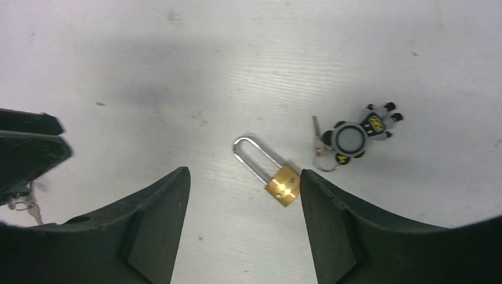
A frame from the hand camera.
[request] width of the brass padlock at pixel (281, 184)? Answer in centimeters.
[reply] 3.0 centimeters
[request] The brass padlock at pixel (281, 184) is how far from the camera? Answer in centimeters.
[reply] 22.7 centimeters
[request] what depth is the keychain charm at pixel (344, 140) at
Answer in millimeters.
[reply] 195 millimeters
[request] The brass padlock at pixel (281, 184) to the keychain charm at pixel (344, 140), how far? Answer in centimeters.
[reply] 6.7 centimeters
